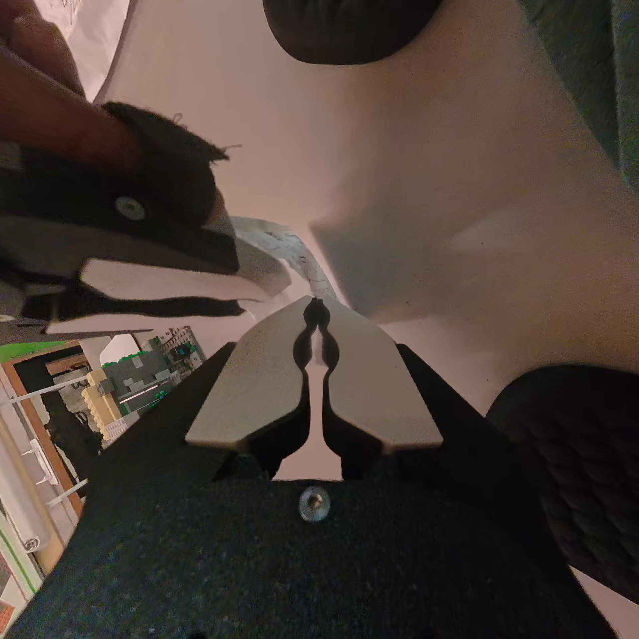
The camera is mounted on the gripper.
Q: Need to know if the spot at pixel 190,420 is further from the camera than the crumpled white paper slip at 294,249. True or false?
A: False
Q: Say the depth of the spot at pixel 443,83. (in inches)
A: Depth: 6in.
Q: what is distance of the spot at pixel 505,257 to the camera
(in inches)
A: About 6in.
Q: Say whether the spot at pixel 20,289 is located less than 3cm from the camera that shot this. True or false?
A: False
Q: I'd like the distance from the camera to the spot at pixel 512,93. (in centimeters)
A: 14cm or so.
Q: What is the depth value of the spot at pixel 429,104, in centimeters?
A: Around 16cm.
